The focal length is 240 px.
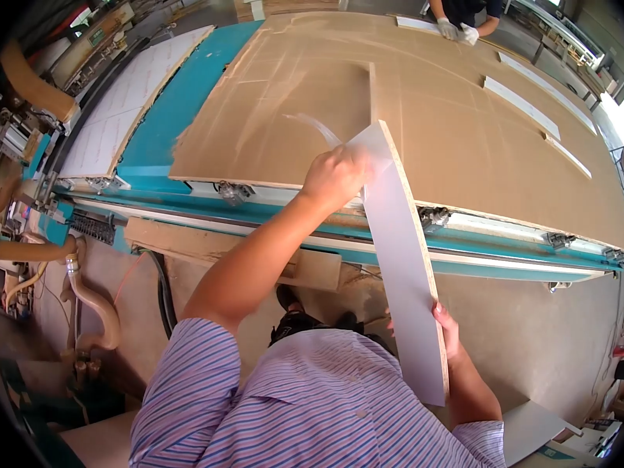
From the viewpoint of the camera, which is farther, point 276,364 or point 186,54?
point 186,54

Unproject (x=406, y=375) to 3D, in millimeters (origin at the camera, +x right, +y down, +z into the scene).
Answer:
(168, 257, 352)

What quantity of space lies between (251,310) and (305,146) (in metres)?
0.51

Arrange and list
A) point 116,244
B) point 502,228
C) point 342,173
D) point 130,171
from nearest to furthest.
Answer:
point 342,173 < point 502,228 < point 130,171 < point 116,244

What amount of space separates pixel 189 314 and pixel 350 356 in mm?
259

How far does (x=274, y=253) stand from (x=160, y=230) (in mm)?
1102

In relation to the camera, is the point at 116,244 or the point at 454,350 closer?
the point at 454,350

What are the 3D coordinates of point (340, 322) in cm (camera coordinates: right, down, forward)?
(16.2, 51.9, 132.3)

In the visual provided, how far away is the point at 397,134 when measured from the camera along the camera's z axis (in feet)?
2.08

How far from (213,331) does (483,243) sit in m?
0.84

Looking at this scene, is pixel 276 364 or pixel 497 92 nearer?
pixel 276 364

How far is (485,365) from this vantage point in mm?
1254

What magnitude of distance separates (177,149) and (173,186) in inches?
7.60

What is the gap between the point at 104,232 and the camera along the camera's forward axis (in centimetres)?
146.0

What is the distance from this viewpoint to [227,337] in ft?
0.86

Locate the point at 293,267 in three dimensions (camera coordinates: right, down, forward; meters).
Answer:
(-0.072, 0.133, 0.947)

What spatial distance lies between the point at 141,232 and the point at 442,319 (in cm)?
142.1

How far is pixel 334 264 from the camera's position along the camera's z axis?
3.322 feet

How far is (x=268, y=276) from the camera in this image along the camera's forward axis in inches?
12.31

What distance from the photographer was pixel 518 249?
0.67 metres

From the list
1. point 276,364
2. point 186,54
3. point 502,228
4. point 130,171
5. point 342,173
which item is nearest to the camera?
point 276,364

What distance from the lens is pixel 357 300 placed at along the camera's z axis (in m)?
1.29

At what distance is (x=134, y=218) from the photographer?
1.16 m
